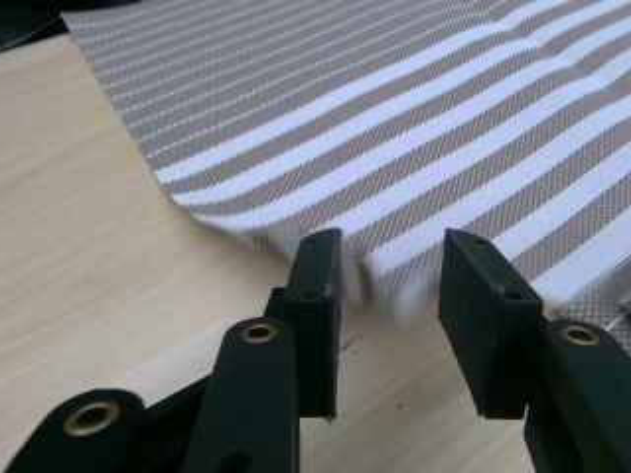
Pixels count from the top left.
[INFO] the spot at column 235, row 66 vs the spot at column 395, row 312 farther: The spot at column 235, row 66.
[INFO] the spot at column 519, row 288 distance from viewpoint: 7.7 cm.
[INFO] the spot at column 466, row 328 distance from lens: 8.9 cm.
